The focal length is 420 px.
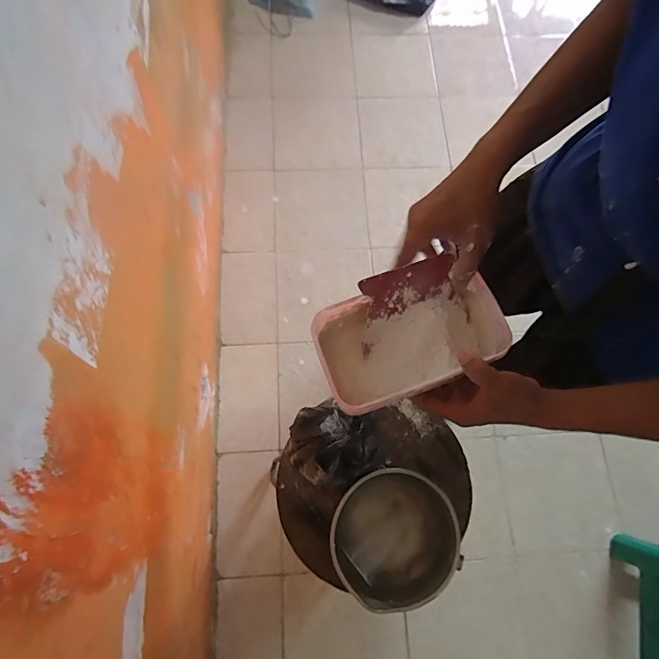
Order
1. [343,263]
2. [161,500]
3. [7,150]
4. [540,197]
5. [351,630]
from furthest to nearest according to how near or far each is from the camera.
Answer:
[343,263] > [351,630] > [161,500] > [540,197] > [7,150]

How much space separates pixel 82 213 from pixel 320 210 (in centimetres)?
103.6

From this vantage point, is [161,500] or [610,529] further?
[610,529]

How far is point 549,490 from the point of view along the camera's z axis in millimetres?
1138

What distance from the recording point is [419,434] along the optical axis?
73.1 cm

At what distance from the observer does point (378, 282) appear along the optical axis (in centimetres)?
41.7

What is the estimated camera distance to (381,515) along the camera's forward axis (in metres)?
0.67

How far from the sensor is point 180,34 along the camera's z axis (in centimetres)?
129.0

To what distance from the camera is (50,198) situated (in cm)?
39.9

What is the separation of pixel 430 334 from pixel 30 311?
0.38 m

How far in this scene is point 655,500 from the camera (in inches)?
44.05

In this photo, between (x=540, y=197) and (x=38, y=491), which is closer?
(x=38, y=491)

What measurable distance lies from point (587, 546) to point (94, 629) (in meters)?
1.16

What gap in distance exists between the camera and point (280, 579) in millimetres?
1057

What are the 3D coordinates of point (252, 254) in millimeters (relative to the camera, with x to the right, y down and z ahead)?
(-246, -240, 1334)

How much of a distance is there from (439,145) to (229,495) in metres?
1.41

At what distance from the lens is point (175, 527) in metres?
0.76

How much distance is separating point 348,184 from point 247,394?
0.80 meters

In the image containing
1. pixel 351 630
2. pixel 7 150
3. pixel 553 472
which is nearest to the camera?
pixel 7 150

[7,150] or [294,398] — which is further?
[294,398]

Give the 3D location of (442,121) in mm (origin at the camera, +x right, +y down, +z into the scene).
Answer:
(428, -788, 1590)

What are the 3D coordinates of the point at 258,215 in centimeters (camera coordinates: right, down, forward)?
(-23.3, -37.6, 138.0)

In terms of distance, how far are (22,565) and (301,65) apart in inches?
68.61
